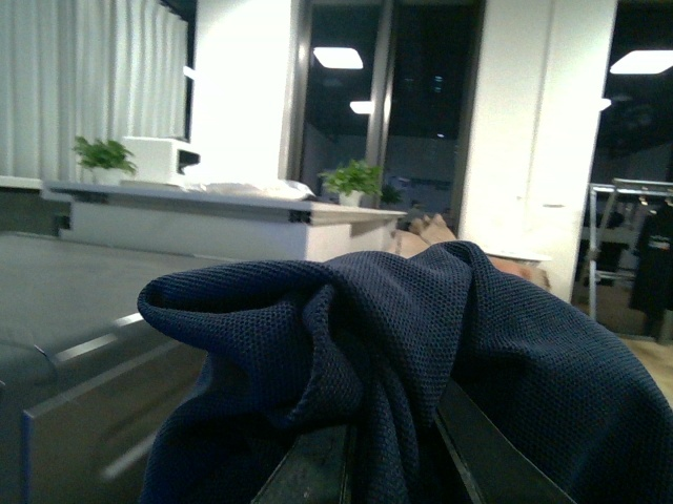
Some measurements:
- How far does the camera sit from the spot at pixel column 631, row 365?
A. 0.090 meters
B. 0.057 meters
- A.
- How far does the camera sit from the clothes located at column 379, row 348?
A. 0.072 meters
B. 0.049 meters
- A.
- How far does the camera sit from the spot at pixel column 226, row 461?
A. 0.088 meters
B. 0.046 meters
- A.
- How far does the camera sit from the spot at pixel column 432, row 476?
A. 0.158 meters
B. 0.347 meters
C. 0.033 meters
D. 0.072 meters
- D.
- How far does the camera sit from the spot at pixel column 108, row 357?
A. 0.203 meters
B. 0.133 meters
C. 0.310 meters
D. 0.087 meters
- C.
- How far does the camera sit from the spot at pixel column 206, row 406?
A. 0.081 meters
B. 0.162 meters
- A.
